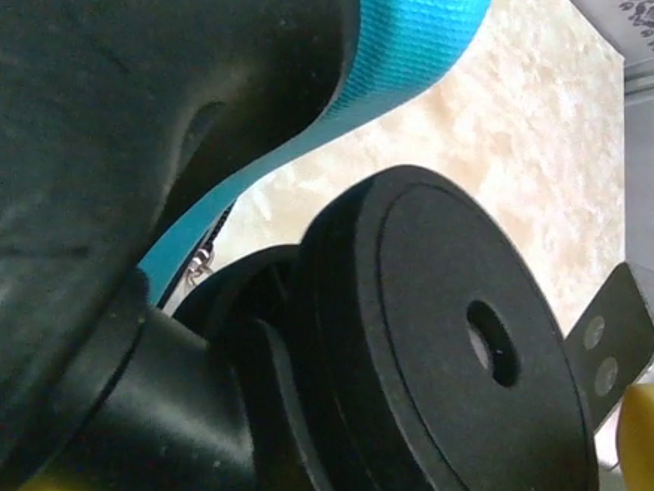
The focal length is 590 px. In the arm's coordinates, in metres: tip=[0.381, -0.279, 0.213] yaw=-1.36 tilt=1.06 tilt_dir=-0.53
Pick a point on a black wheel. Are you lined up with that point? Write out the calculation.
Black wheel: at (441, 387)
Spot straight below the gripper: (404, 410)
Error right in the picture ≈ -0.018 m (measured in the arm's xy plane; from this camera angle, the point appears right of the landing spot)
Error up in the picture ≈ 0.006 m
Picture right, in the arm's axes = (cos(yaw), sin(yaw)) = (cos(-1.36), sin(-1.36)) = (0.209, -0.978)
Picture up, in the arm's axes = (-sin(yaw), cos(yaw)) = (0.978, 0.209)
Move = error right × picture right + error up × picture up = -0.018 × (0.209, -0.978) + 0.006 × (0.978, 0.209) = (0.002, 0.019) m
New position = tip + move = (0.381, -0.279) + (0.002, 0.019) = (0.383, -0.260) m
Distance to move = √(0.002² + 0.019²) = 0.019 m
Lined up (within 0.02 m)? 0.019 < 0.02, so yes
